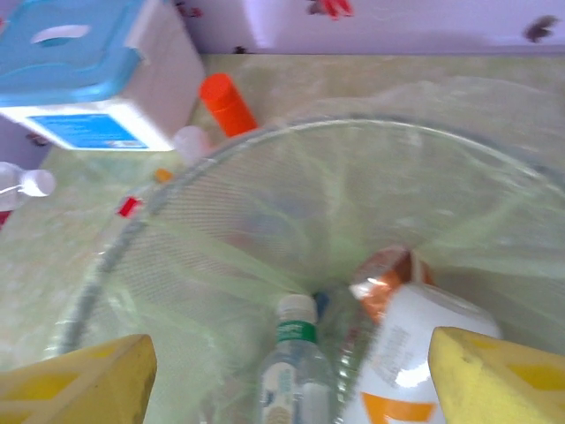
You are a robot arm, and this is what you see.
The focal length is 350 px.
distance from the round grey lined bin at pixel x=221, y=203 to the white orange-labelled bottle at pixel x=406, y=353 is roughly 14 centimeters
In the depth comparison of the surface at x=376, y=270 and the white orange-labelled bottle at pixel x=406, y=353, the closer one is the white orange-labelled bottle at pixel x=406, y=353.
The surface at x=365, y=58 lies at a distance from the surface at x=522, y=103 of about 24 centimeters.
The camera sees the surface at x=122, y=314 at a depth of 21 centimeters.
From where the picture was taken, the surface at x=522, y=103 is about 45 centimeters away.
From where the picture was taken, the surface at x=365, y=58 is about 56 centimeters away.
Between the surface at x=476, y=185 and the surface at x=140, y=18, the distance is 49 centimeters.
